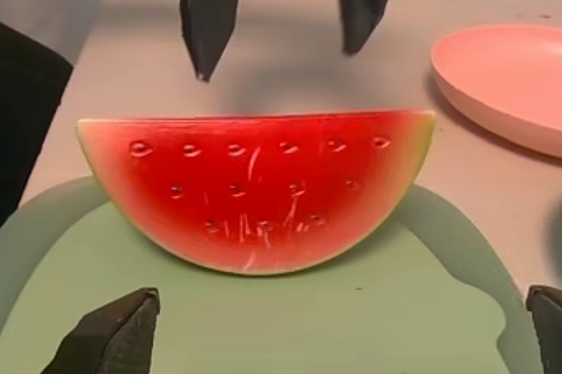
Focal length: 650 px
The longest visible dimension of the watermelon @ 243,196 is 0.117 m.
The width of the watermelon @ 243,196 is 0.062 m.
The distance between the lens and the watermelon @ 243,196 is 0.259 m.
